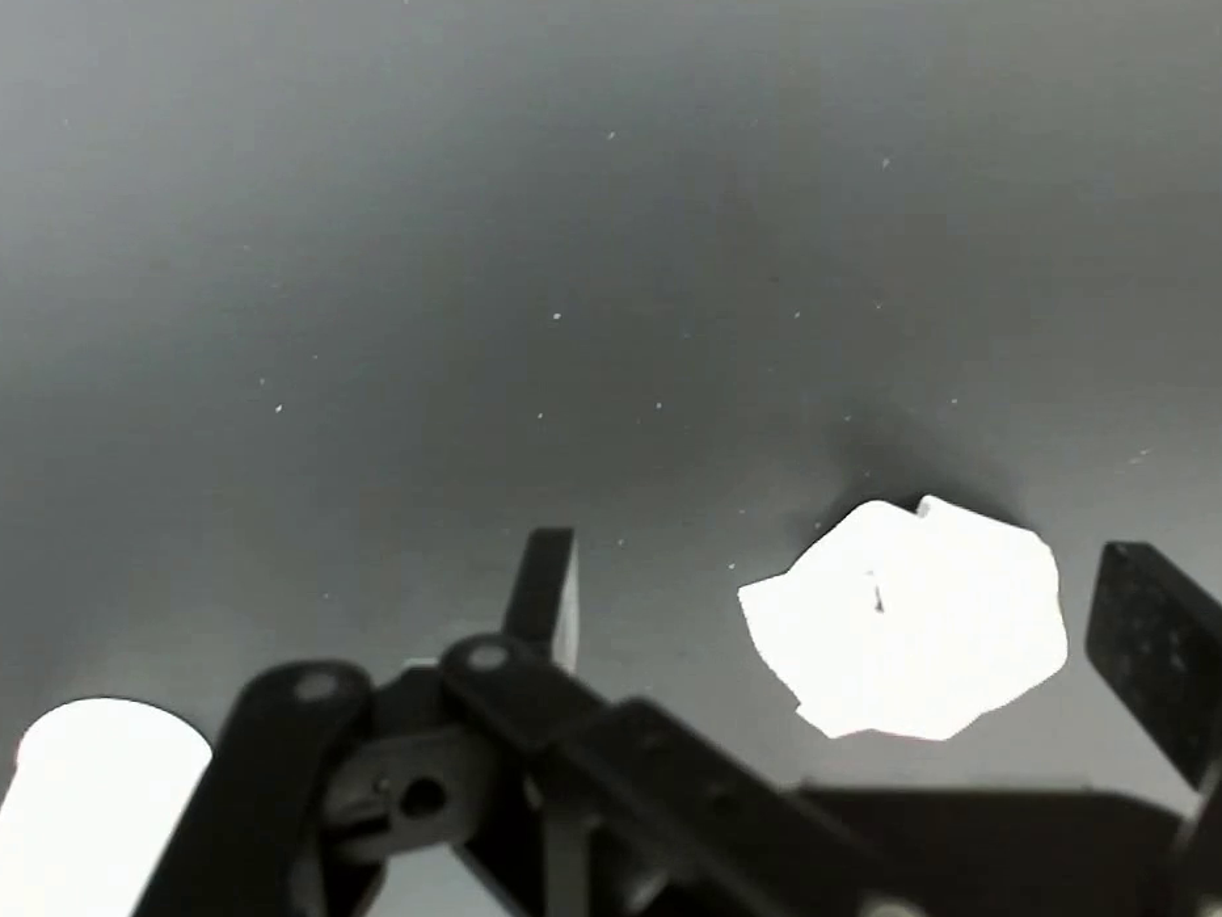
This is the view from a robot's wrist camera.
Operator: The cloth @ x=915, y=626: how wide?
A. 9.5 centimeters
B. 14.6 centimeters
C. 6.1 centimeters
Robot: B
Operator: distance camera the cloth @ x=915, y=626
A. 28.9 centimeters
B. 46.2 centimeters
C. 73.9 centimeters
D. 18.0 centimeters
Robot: B
